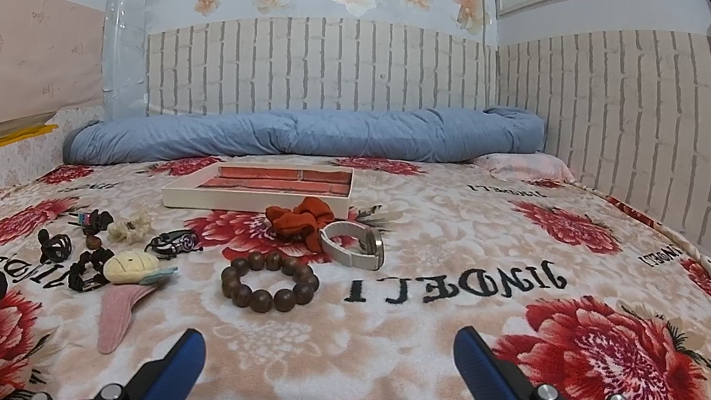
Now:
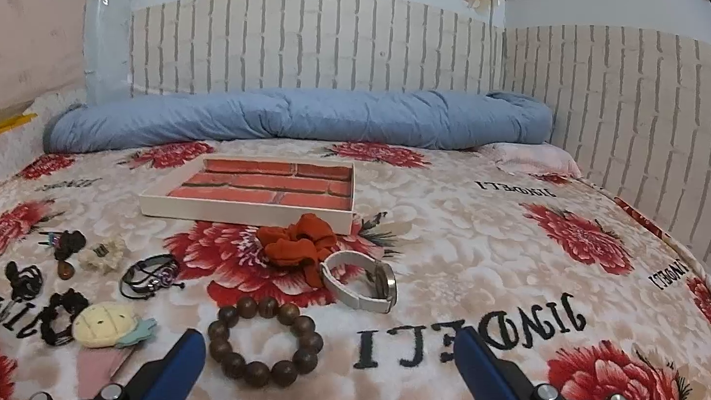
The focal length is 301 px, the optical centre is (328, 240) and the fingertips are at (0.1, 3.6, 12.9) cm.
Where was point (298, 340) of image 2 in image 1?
[298, 281]
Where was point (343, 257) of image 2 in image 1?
[339, 228]
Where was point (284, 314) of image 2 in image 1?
[287, 265]
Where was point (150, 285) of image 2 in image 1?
[173, 247]
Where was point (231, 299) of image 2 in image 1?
[242, 255]
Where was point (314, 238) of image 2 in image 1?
[315, 214]
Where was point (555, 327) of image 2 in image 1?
[534, 283]
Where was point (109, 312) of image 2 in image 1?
[139, 254]
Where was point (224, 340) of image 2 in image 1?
[235, 278]
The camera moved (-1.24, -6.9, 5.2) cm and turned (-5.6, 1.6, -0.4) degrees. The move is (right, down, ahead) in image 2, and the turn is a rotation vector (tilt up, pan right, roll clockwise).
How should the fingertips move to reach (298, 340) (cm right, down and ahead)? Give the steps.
Same point in image 1: (298, 281)
Lens distortion: small
Without the rotation = (298, 281) rotated by (5.6, -1.6, 0.4) degrees = (290, 251)
Disparity in y = 251 - 340 = -89 px
Pixels from centre = 251 - 240 = 11 px
Depth = (focal length * move down - pixels from centre * move ahead) / disparity = (301 * (-6.9) - 11 * 5.2) / (-89) = (-2076.9 - 57.2) / (-89) = -2134.1 / (-89) = 24.0 cm
Right of the camera ~ -2.5 cm
Down from the camera ~ 8.3 cm
Offset = (right, down, depth) - fingertips = (-2.5, 8.3, 24.0) - (0.1, 3.6, 12.9) = (-2.6, 4.7, 11.1) cm
Between the fingers? no
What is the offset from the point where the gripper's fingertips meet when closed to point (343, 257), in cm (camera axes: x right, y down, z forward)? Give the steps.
Same point in image 1: (339, 228)
Lens distortion: small
Without the rotation = (339, 228) rotated by (5.6, -1.6, 0.4) degrees = (331, 198)
Disparity in y = 198 - 257 = -59 px
Pixels from centre = 198 - 240 = -42 px
Depth = (focal length * move down - pixels from centre * move ahead) / disparity = (301 * (-6.9) - (-42) * 5.2) / (-59) = (-2076.9 - (-218.4)) / (-59) = -1858.5 / (-59) = 31.5 cm
Right of the camera = (x - centre x) * depth / focal length = (343 - 328) * 31.5 / 301 = 1.6 cm
Down from the camera = (y - centre y) * depth / focal length = (257 - 240) * 31.5 / 301 = 1.8 cm
Offset = (right, down, depth) - fingertips = (1.6, 1.8, 31.5) - (0.1, 3.6, 12.9) = (1.5, -1.8, 18.6) cm
Between the fingers? no
